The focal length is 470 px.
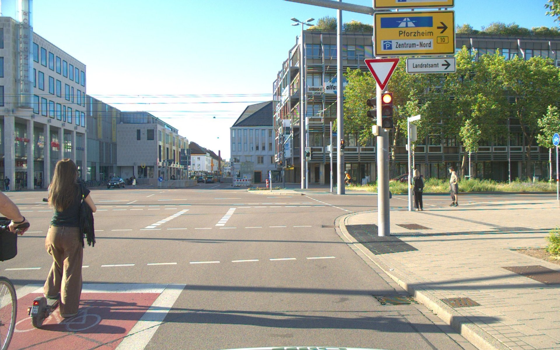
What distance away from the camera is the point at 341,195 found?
2755 centimetres

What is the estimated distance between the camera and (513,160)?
7184 cm

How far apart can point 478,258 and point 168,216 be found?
1126 cm

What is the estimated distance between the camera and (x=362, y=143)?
241 feet

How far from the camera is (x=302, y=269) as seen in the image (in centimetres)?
751

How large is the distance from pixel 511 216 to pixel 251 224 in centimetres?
823

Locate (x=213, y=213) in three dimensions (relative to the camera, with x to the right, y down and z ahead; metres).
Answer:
(-2.67, 1.48, 17.64)

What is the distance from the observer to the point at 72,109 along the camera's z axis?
3138 inches

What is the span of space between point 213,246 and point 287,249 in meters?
1.56

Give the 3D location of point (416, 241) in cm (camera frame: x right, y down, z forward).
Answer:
(284, 143, 1014)

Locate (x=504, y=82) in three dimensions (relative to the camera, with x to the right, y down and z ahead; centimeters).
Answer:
(2637, -1022, 5638)

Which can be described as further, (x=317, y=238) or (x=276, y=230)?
(x=276, y=230)

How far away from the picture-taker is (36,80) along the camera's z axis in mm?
66965

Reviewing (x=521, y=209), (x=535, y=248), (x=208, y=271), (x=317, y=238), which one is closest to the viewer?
(x=208, y=271)

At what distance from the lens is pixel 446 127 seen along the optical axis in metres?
58.6

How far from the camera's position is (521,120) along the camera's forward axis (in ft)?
202

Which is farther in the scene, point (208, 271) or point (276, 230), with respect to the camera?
point (276, 230)

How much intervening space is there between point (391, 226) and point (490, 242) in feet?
12.0

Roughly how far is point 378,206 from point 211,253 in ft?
43.9

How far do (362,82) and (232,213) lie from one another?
41.5 metres

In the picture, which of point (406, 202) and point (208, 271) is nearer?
point (208, 271)

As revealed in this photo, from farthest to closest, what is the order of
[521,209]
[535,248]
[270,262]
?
[521,209] > [535,248] > [270,262]

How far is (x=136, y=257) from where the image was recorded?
8328mm
